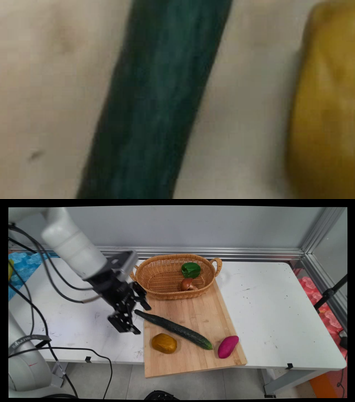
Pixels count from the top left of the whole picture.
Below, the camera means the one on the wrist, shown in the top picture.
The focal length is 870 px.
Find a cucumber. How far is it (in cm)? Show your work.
Pixel: (184, 29)
Edge pixels: (130, 10), (221, 38)
Apparent size = sqrt((221 - 130)^2 + (38 - 10)^2) = 95 px
Physical size ≈ 3.5 cm
Depth = focal length * physical size / apparent size = 870 * 3.5 / 95 = 32.1 cm
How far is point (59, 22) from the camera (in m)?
0.35
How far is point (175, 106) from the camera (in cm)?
31.3
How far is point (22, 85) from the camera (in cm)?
34.4
